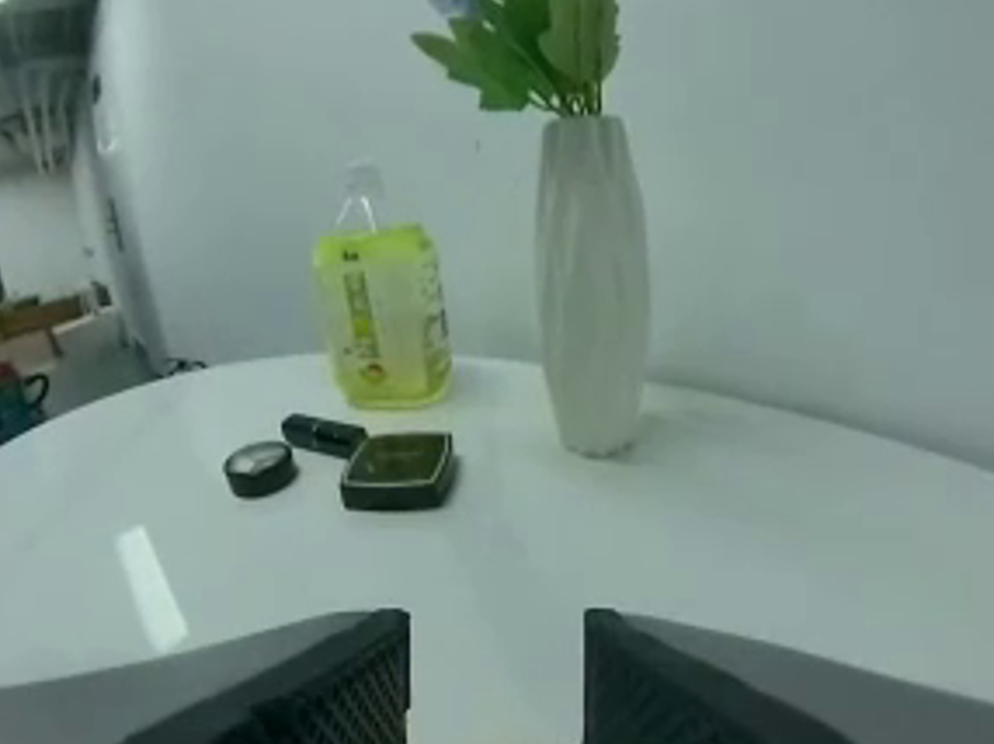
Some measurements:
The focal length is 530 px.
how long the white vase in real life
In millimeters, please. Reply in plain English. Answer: About 209 millimeters, I think.
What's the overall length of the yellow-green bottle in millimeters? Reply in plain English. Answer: Approximately 203 millimeters.
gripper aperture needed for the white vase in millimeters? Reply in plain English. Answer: Best guess: 64 millimeters.
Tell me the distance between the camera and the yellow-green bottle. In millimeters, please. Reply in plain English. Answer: Depth: 406 millimeters.
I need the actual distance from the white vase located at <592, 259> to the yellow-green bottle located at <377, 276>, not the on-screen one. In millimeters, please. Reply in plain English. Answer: roughly 186 millimeters
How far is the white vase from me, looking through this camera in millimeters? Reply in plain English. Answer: Its depth is about 292 millimeters.
